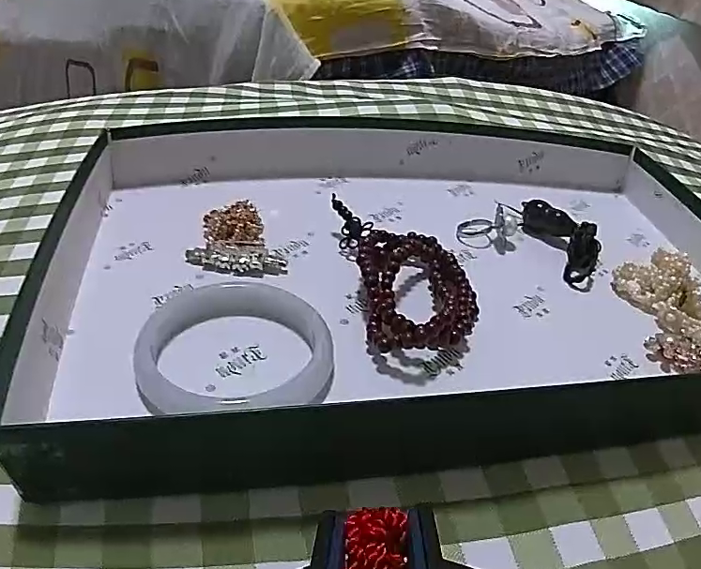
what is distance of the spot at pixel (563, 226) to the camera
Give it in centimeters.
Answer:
28.6
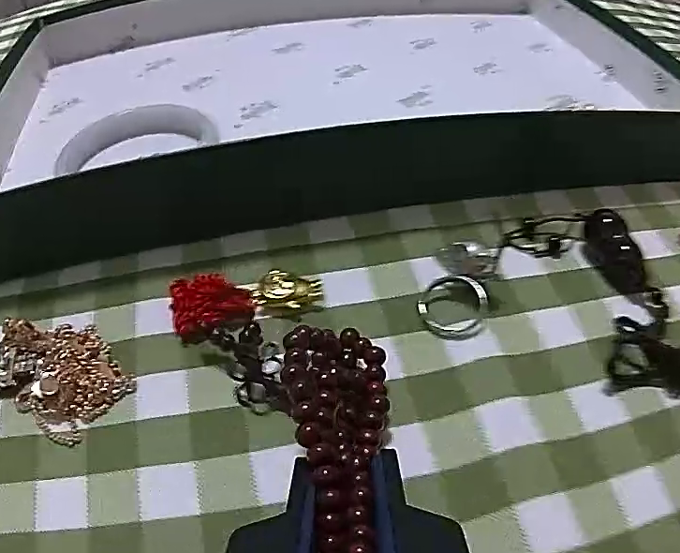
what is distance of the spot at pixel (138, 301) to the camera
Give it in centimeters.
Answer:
17.3
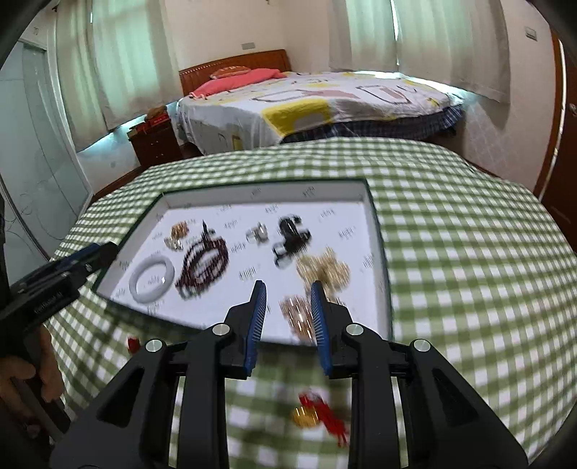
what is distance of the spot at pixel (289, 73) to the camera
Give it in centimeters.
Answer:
206.5
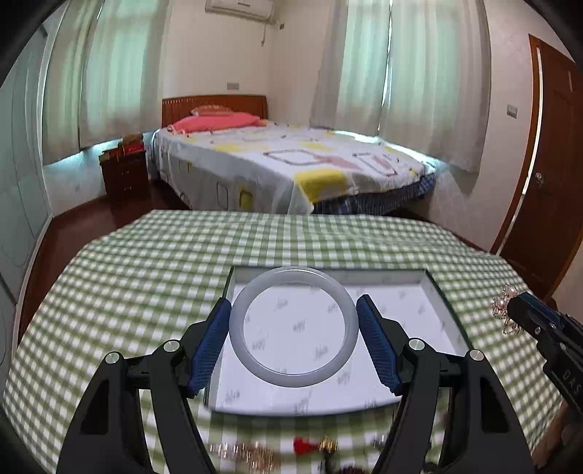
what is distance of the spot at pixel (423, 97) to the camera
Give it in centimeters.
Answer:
121.3
